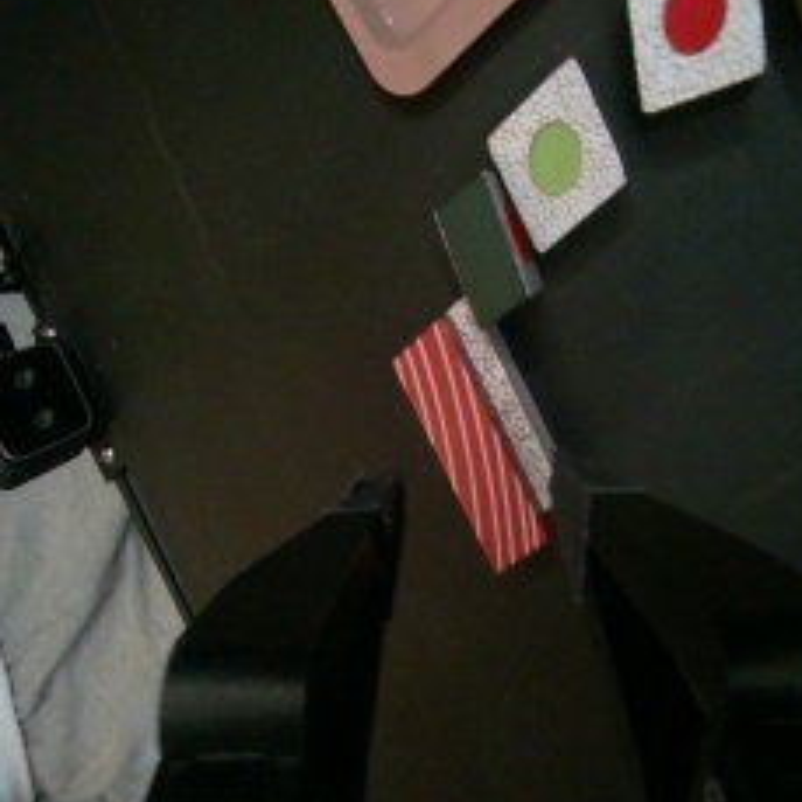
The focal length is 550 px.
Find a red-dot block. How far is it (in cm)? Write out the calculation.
Location: (695, 36)
Edges: (636, 42), (761, 28)
Size in the image = √((761 − 636)² + (42 − 28)²) = 126 px
True size ≈ 3.9 cm
Depth = focal length × true size / size in the image = 550 × 3.9 / 126 = 17.0 cm
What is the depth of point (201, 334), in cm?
28.3
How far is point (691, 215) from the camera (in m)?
0.21
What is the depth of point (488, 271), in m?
0.20
